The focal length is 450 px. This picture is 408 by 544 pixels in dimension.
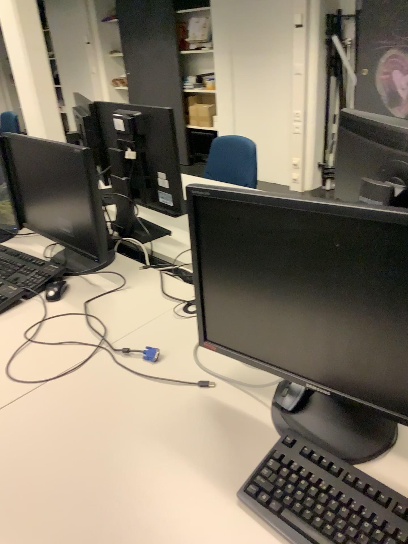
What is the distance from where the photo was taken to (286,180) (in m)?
4.44

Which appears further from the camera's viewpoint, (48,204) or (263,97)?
(263,97)

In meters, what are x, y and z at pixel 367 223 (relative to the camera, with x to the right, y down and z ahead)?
(0.24, -0.06, 0.66)

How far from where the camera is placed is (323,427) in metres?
0.89

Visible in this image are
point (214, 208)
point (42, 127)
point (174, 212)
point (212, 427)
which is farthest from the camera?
point (42, 127)

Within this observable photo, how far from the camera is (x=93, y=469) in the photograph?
0.86 meters

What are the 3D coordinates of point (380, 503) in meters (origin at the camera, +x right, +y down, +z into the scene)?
(0.28, 0.38, 0.72)

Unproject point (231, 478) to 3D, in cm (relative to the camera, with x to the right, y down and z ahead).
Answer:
(5, 39, 82)

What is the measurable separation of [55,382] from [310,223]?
0.74 metres

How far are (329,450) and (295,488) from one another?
0.11 meters

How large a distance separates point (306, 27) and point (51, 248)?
10.4 ft

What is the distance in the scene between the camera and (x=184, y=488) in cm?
81

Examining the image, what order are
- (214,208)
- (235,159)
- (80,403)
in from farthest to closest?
(235,159) > (80,403) > (214,208)

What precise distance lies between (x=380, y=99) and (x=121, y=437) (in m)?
3.54

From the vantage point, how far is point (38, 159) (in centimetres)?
154

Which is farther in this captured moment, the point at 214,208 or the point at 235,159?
the point at 235,159

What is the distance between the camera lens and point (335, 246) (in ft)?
2.35

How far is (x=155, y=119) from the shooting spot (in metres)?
1.62

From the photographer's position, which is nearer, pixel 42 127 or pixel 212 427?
pixel 212 427

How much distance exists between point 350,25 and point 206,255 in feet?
11.9

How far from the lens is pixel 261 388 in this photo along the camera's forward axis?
102 cm

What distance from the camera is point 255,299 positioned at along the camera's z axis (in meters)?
0.86

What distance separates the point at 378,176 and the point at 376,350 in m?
0.68
